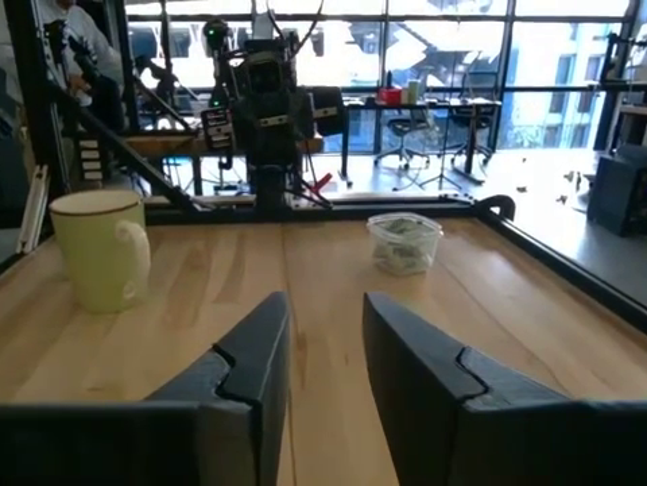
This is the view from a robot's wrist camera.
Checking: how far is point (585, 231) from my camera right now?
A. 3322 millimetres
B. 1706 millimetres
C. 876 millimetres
A
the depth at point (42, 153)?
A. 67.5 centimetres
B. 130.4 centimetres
A
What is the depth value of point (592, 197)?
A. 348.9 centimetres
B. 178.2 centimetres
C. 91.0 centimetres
A
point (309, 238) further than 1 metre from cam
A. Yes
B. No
B
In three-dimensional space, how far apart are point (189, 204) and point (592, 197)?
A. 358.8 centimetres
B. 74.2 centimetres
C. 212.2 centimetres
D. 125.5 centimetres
A
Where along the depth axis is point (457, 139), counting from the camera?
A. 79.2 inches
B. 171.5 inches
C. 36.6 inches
B
